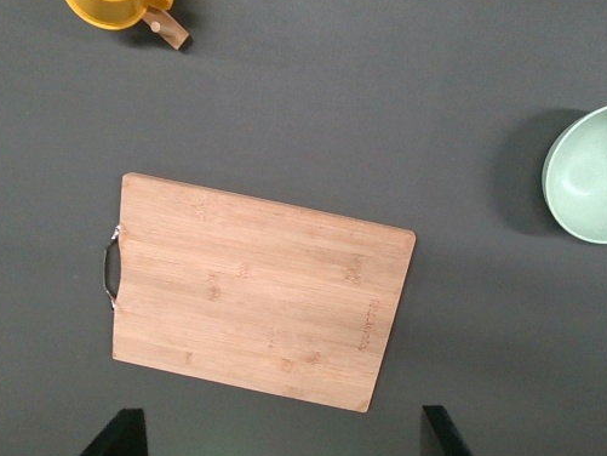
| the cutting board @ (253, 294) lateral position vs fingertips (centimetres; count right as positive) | -6.2 |
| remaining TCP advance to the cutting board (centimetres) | 38.5 |
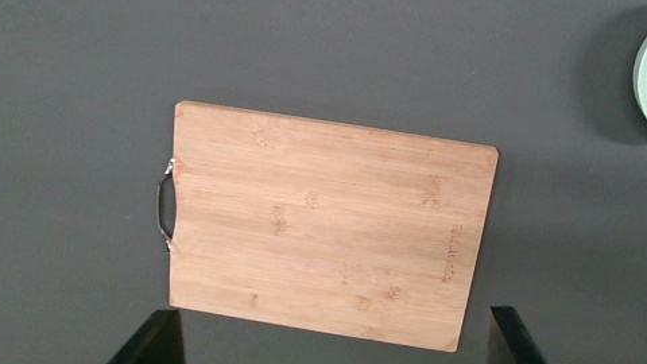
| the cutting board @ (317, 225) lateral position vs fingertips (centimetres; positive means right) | -4.7 |
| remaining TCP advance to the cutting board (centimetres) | 38.5 |
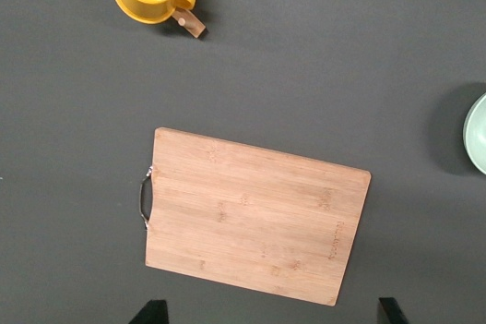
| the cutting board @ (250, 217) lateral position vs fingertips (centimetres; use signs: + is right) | -6.4 |
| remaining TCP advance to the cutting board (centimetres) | 40.0 |
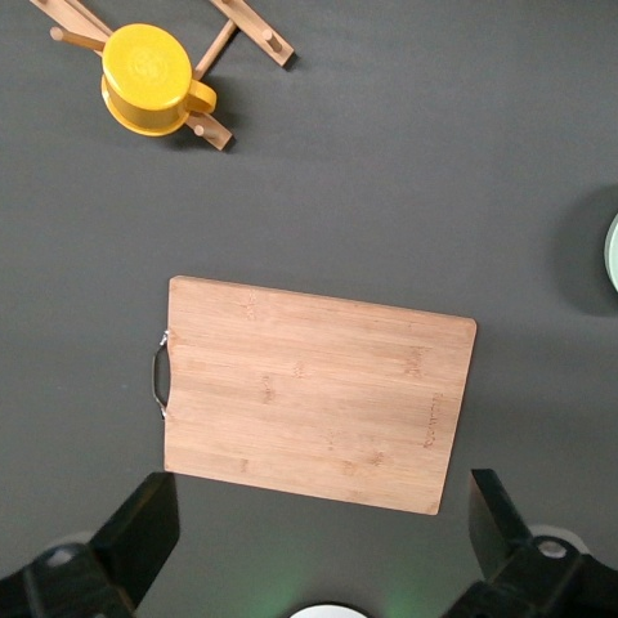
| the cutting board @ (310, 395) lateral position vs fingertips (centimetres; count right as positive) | -4.1 |
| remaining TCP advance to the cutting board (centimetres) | 38.7 |
